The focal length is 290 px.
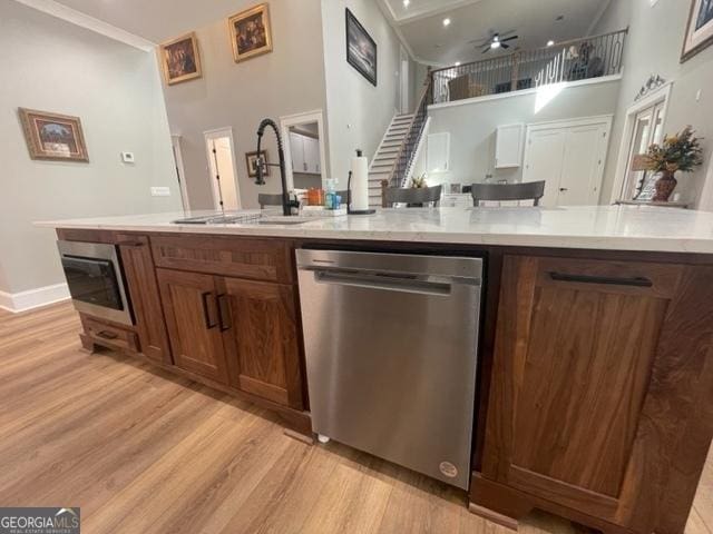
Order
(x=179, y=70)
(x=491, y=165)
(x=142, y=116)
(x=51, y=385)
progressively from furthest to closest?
1. (x=491, y=165)
2. (x=179, y=70)
3. (x=142, y=116)
4. (x=51, y=385)

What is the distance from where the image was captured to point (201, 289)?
133 cm

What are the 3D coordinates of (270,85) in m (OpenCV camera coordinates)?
(-1.38, -2.90, 4.63)

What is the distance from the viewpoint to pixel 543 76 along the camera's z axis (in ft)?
24.7

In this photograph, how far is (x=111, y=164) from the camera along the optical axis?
3432mm

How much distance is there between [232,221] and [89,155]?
10.0 ft

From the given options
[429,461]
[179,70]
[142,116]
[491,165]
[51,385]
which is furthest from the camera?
[491,165]

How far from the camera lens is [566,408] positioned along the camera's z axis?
791mm

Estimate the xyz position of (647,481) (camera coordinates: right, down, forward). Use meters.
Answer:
(0.75, 0.55, 0.75)

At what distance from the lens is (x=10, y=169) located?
273cm

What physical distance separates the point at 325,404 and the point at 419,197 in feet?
5.39

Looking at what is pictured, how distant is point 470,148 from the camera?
6.52 metres

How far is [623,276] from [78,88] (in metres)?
4.77

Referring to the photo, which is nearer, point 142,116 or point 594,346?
point 594,346

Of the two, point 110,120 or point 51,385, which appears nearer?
point 51,385

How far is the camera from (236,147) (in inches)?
202

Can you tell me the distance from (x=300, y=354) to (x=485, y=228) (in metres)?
0.83

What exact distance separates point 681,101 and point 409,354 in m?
4.38

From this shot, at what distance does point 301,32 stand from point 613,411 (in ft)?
17.5

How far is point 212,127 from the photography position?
5.30m

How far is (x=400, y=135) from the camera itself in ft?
22.3

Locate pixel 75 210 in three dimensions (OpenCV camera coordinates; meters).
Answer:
(-3.07, -0.61, 3.18)

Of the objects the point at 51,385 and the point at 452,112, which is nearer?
the point at 51,385
